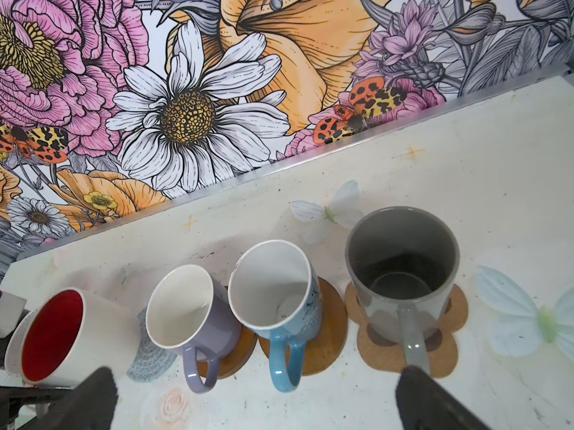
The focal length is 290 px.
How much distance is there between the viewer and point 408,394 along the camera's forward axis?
9.0cm

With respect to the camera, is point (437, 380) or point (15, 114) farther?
point (15, 114)

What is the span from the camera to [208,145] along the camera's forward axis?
19.97 inches

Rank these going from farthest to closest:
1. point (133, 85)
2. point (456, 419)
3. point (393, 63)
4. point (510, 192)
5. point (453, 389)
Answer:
point (393, 63)
point (133, 85)
point (510, 192)
point (453, 389)
point (456, 419)

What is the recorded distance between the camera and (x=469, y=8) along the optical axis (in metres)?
0.401

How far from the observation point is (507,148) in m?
0.399

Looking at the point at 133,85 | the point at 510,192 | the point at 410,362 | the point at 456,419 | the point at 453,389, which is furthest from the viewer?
the point at 133,85

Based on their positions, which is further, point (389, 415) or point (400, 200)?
point (400, 200)

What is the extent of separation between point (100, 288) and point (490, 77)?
72.4 cm

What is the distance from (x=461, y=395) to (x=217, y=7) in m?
0.468

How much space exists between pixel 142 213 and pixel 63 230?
23.6cm

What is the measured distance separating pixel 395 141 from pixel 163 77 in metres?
0.361

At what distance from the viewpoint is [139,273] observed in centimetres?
48.4

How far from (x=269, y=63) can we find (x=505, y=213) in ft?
1.121

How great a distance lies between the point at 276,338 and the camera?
0.822 ft

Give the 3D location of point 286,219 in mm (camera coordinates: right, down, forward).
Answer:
(-4, 8, 447)

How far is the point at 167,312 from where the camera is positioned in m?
0.328

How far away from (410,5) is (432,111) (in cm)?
15.8

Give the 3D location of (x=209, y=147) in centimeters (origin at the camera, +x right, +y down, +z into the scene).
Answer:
(-14.3, -11.3, 51.0)

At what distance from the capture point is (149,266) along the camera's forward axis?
48.5 centimetres

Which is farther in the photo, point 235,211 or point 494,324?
point 235,211

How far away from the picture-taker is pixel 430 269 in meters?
0.289

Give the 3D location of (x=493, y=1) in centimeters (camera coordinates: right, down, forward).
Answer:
(25.5, -25.2, 39.8)
